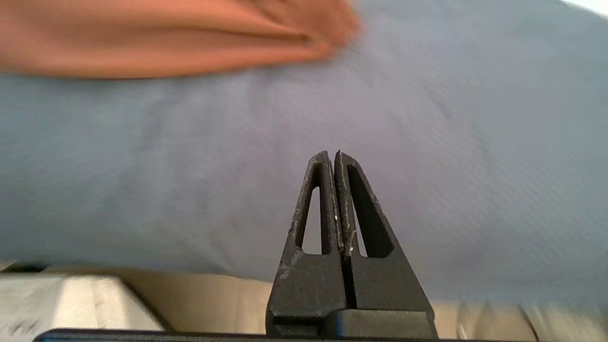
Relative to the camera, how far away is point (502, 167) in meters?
0.30

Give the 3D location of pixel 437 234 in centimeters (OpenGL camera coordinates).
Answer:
(13.0, -6.1, -29.9)

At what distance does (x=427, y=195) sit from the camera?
0.950 ft

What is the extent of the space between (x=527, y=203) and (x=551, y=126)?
0.09m

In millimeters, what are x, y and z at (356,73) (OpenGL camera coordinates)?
(50, 97, -302)

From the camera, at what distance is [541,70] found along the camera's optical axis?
331 millimetres

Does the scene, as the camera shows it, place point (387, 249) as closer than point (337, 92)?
Yes

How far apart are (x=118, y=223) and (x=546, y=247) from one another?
428 millimetres

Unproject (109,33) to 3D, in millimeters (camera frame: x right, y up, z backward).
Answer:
(-159, 113, -244)

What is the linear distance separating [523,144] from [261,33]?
0.28 meters

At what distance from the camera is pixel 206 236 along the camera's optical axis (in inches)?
11.73

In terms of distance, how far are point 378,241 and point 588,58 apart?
41.7cm

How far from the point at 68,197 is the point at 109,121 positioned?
0.280ft

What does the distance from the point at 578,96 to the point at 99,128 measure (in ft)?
1.55

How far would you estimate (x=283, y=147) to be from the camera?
26.8cm

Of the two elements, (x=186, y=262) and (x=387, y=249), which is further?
(x=186, y=262)

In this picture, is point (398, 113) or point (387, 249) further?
point (398, 113)

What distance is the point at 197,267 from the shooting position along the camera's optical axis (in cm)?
34.5

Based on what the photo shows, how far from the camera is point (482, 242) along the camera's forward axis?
11.95 inches

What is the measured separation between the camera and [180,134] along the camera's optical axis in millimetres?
264

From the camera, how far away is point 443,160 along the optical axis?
0.966ft
